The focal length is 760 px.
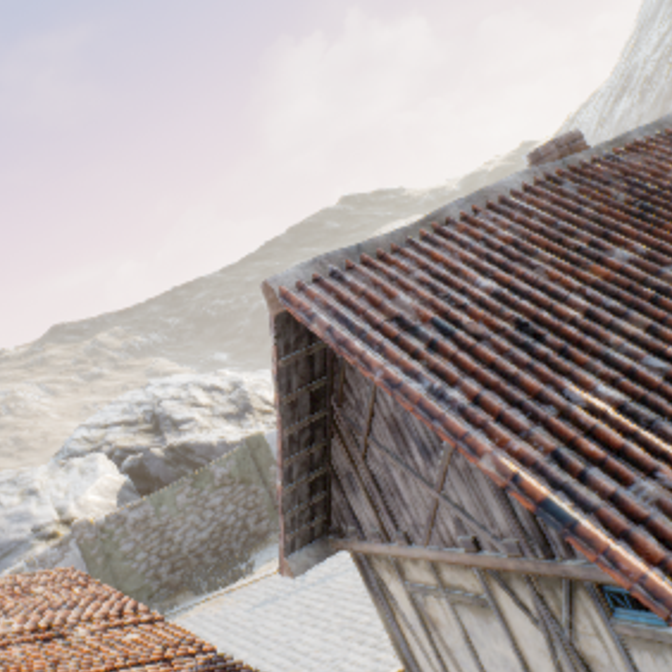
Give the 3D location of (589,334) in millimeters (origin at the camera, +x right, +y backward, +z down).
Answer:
(1969, -6589, -49)

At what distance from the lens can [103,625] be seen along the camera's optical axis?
916cm

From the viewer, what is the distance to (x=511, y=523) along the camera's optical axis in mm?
6618

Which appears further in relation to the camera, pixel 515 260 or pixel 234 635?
pixel 234 635

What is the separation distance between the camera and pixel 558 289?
709 centimetres

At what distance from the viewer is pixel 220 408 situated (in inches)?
1368

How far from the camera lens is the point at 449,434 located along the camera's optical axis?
566 centimetres

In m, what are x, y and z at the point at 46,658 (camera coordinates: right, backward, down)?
(-3.00, -7.77, 3.27)

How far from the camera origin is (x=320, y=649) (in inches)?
604

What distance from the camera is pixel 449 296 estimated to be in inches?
272

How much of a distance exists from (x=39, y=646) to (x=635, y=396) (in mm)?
6537

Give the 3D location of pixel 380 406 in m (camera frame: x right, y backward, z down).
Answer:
(0.35, -7.60, 0.64)

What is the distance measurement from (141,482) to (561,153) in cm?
2270

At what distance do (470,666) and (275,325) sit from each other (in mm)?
4287

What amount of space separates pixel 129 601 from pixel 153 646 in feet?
9.80

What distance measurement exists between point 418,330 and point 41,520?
21410mm

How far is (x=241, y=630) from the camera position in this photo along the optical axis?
59.7ft

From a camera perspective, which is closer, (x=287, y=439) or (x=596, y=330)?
(x=596, y=330)

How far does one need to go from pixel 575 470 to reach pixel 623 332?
1.65 m

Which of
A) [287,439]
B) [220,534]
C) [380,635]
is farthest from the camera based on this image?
[220,534]

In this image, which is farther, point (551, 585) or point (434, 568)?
point (434, 568)

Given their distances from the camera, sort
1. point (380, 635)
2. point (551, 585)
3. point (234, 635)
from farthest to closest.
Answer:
point (234, 635), point (380, 635), point (551, 585)

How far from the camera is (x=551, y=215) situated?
809 centimetres
